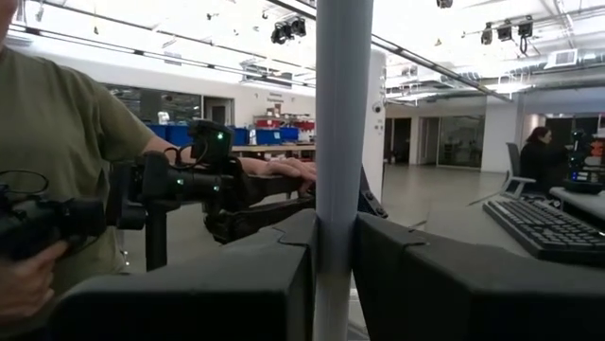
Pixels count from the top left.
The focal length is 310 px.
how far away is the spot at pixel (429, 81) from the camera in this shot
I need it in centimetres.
Around 554.0 cm.
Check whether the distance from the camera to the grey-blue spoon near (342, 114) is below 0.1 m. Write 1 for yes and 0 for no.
1
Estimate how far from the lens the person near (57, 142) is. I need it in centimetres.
About 54.0 cm.
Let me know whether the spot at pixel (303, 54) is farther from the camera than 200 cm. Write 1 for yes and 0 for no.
1
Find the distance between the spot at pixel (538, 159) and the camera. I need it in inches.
About 131.8 in.
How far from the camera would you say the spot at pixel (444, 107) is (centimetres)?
It's roughly 559.2 cm from the lens.
